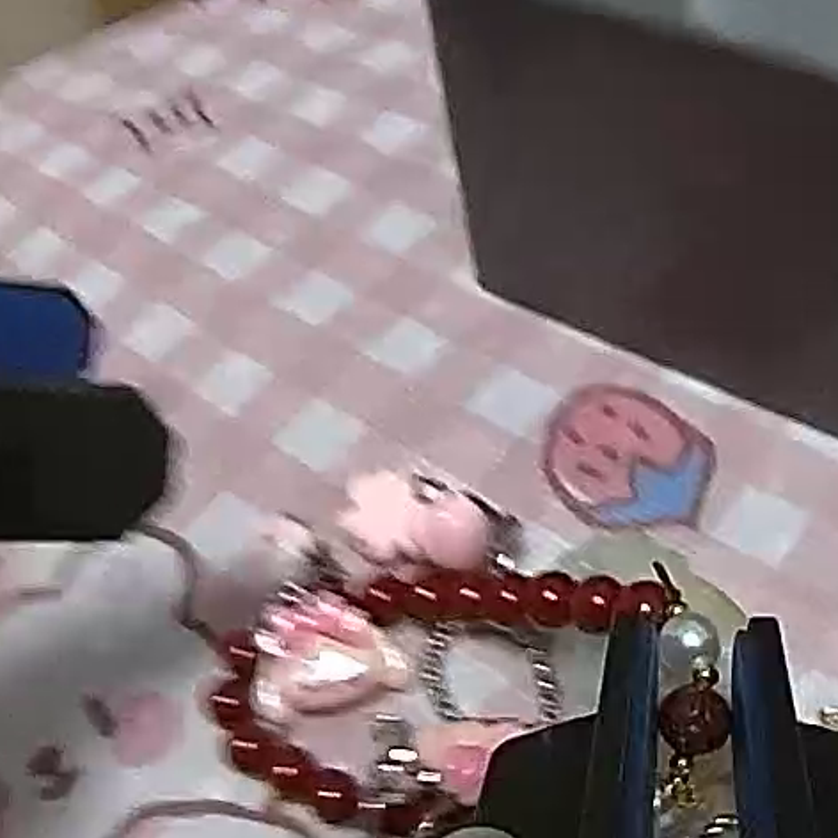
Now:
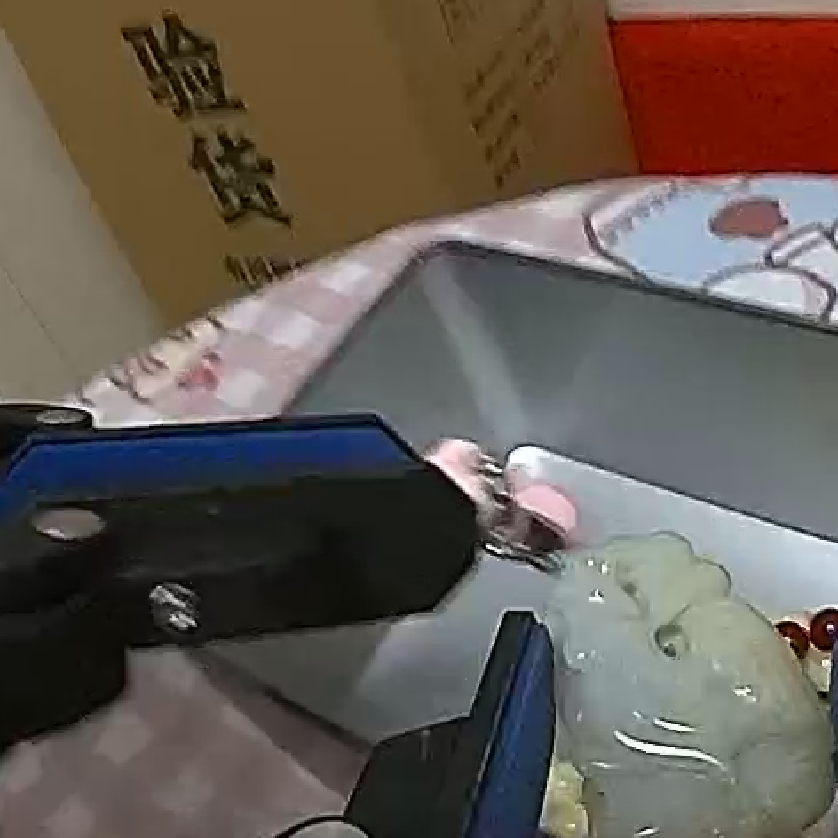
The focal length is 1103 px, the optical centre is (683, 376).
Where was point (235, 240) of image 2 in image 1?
hidden
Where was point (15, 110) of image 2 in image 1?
out of view
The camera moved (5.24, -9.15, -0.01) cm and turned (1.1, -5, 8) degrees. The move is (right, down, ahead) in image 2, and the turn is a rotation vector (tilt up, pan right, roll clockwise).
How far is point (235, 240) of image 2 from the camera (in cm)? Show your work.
In image 1: hidden, so can't triangulate
Depth by eye ≈ 95.8 cm
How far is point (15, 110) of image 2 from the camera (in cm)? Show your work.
In image 1: out of view, so can't triangulate
Depth by eye ≈ 88.1 cm
